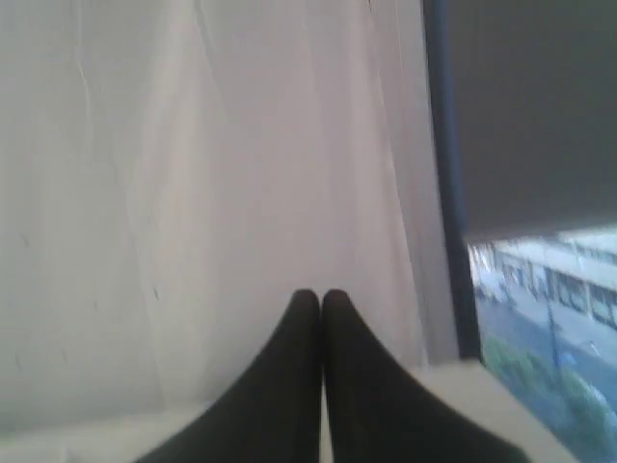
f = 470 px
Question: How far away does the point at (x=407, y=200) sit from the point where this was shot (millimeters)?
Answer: 675 mm.

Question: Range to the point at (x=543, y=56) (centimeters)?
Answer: 64.9 cm.

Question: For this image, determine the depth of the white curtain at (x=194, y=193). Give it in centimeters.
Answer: 67.6 cm.

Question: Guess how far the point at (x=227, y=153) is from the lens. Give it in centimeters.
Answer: 67.3 cm.

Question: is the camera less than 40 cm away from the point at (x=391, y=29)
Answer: Nope.

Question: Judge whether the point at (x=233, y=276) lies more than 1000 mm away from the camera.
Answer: Nope.

